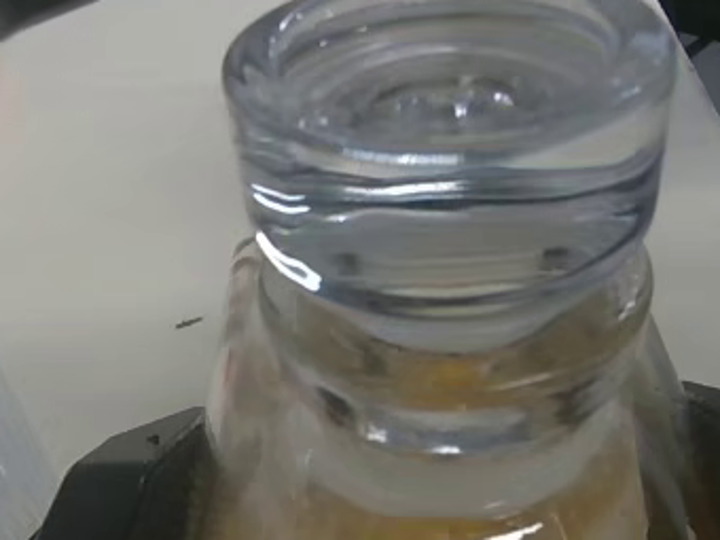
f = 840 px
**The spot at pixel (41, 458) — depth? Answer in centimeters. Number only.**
16.7

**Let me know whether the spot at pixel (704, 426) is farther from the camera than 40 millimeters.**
yes

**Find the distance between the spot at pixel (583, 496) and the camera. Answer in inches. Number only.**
2.9

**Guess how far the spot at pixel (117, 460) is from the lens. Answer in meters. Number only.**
0.073

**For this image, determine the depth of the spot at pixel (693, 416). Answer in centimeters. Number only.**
7.9

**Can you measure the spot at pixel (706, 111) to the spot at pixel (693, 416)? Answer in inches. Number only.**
7.6

